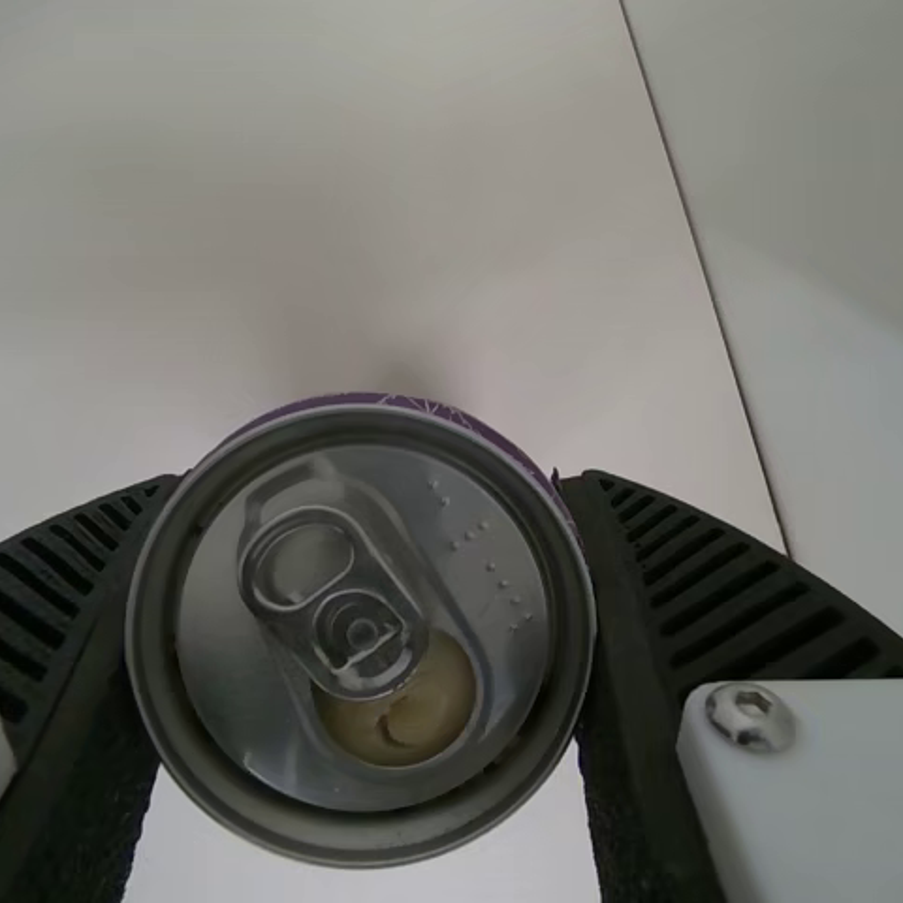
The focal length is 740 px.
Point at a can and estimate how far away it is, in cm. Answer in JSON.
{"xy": [362, 625], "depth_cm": 8.4}
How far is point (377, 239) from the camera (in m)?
0.217
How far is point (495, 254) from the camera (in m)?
0.219
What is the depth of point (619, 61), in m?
0.219
